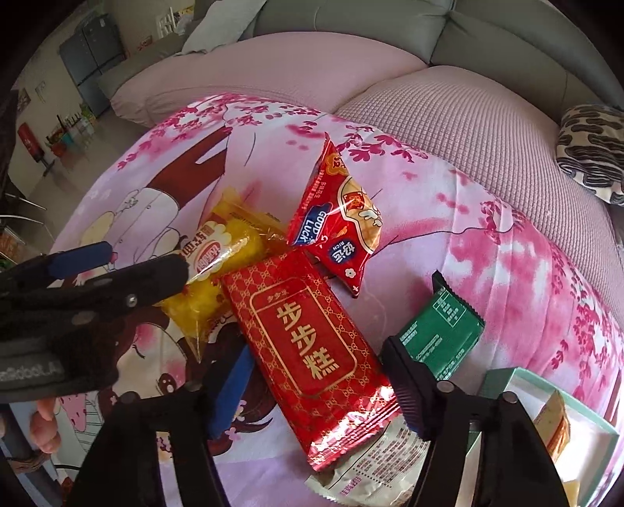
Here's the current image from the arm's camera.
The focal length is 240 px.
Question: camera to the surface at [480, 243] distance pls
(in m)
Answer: ~0.162 m

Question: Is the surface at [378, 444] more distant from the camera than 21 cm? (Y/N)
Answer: N

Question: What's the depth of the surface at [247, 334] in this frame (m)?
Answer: ~0.106 m

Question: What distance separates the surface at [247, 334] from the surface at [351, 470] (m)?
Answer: ~0.095 m

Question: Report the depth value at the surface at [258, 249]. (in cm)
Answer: ~14.1 cm

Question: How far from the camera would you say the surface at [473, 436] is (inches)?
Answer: ~3.5 in

